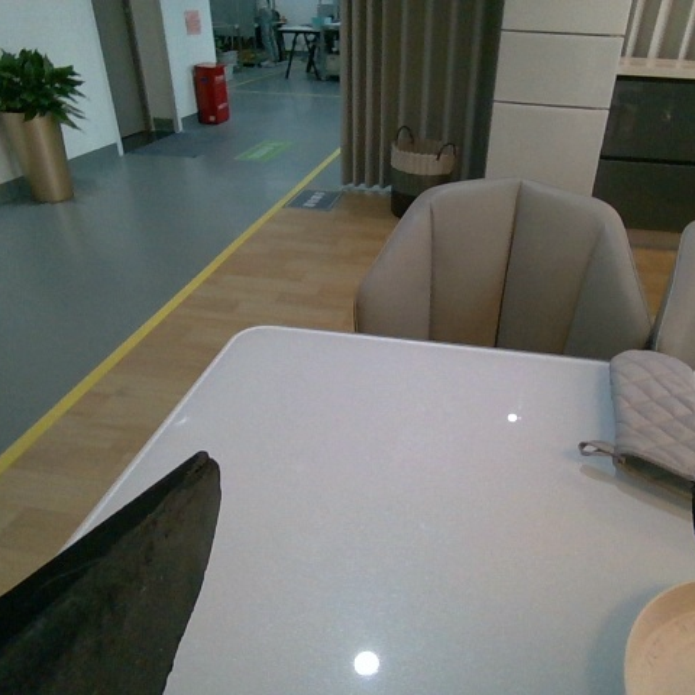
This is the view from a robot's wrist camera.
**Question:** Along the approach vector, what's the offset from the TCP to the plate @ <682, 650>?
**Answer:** 18.2 centimetres

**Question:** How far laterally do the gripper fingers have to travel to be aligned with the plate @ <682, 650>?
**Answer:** 20.2 centimetres right

